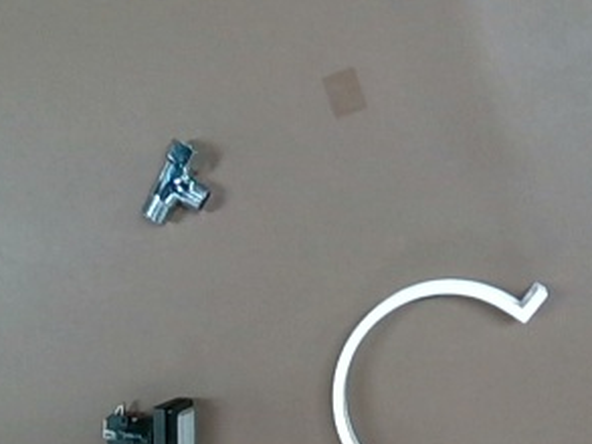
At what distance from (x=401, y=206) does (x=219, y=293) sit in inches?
5.63

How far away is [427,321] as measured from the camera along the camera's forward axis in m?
0.542

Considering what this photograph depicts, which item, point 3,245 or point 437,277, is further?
point 3,245

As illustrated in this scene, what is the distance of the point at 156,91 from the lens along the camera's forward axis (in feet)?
1.873

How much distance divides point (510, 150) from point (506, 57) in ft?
0.207

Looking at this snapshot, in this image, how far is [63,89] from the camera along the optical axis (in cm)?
58.0

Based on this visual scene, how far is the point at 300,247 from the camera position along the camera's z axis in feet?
1.823

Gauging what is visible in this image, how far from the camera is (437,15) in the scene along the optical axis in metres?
0.544

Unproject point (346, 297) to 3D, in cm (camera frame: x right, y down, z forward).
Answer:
(3.6, 5.4, 55.1)

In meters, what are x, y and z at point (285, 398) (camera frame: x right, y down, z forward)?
(-0.007, 0.127, 0.556)

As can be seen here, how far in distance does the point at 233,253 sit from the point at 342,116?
123 mm

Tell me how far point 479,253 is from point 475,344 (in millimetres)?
64

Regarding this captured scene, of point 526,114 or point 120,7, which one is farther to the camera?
point 120,7

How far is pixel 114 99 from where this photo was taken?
575mm

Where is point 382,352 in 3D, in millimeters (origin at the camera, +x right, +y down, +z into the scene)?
(62, 93, 546)

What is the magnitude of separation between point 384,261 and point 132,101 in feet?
0.690

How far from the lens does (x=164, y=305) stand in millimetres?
569

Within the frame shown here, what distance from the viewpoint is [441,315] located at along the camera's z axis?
0.541 meters

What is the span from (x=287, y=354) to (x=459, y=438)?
13.7cm

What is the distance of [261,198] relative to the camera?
0.560 m
